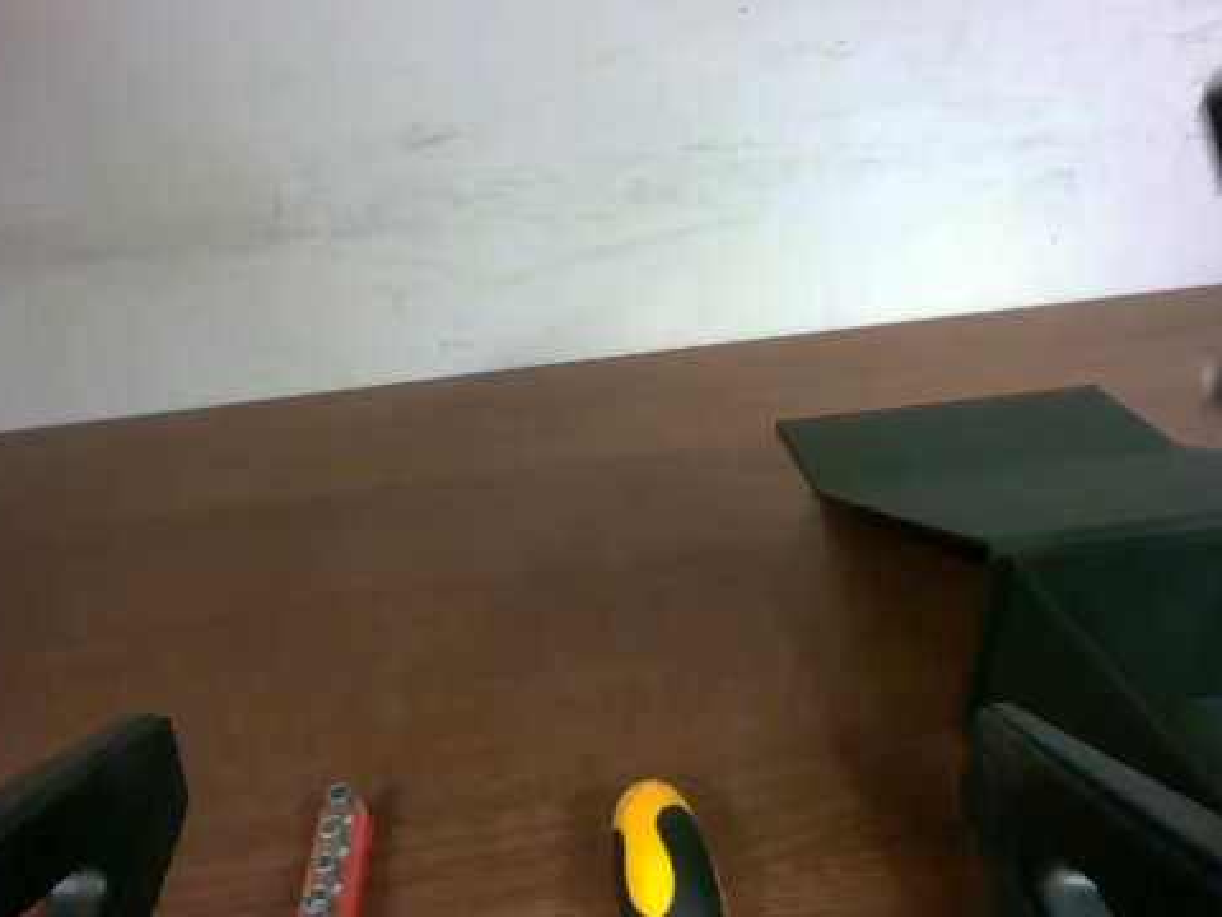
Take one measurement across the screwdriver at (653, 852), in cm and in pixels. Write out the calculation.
Actual size ≈ 2.6 cm
Endpoints: (616, 858), (704, 844)
Apparent size = √((704 − 616)² + (858 − 844)²) = 89 px
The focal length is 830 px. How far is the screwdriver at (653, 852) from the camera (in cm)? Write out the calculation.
Depth = focal length × actual size / apparent size = 830 × 2.6 / 89 = 24.2 cm
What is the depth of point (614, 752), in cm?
31.1
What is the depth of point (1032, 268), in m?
0.64
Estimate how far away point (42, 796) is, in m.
0.07
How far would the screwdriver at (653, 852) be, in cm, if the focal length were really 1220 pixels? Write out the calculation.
Depth = focal length × actual size / apparent size = 1220 × 2.6 / 89 = 35.6 cm
